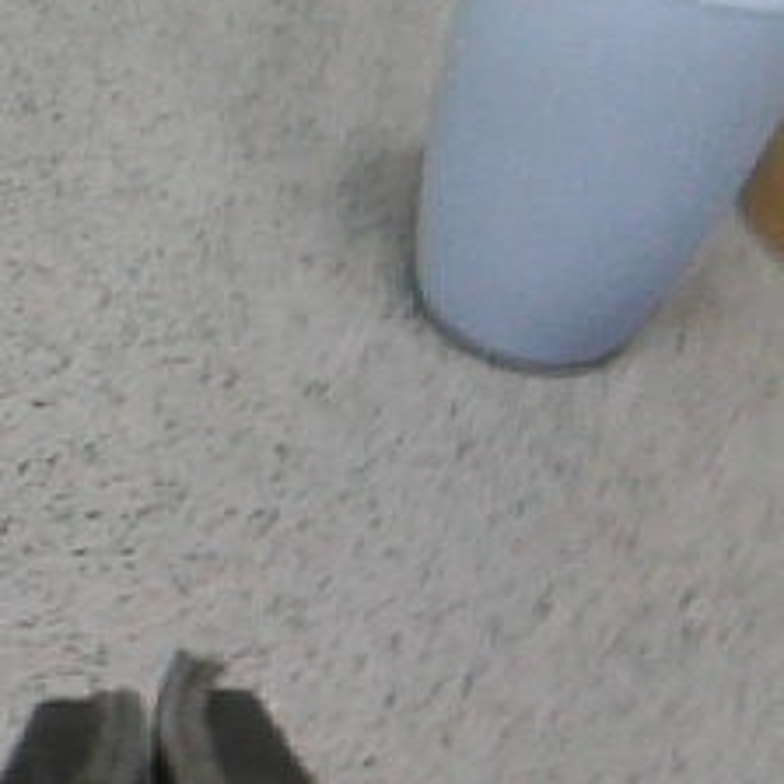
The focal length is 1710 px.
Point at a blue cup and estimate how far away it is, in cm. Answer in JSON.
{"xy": [624, 68], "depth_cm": 34.2}
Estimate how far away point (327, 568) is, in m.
0.345
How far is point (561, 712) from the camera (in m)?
0.327
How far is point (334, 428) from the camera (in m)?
0.378
